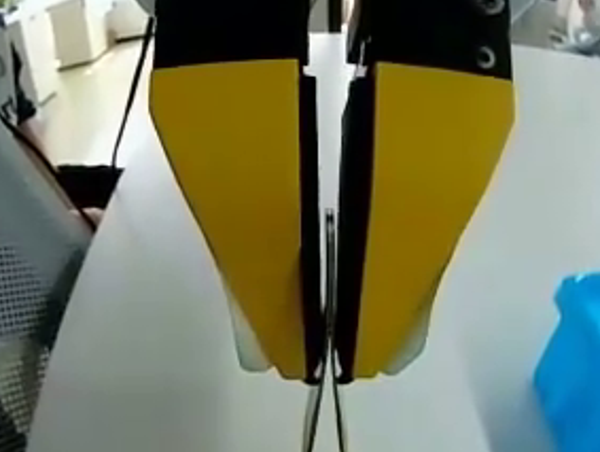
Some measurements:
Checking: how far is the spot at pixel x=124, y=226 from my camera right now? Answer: The distance from the camera to the spot at pixel x=124, y=226 is 27.4 cm.
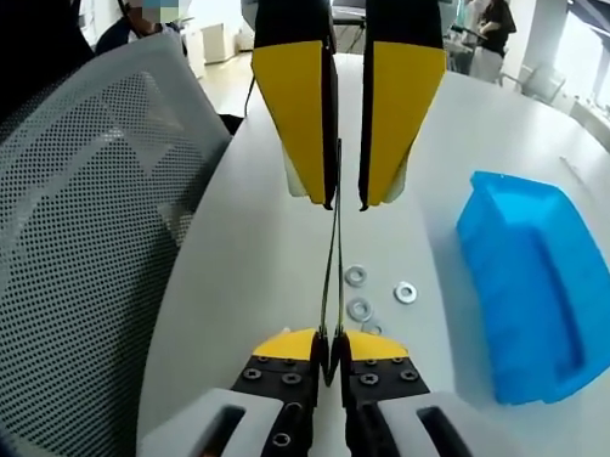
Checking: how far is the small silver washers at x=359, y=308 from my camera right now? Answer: The distance from the camera to the small silver washers at x=359, y=308 is 15.2 cm.
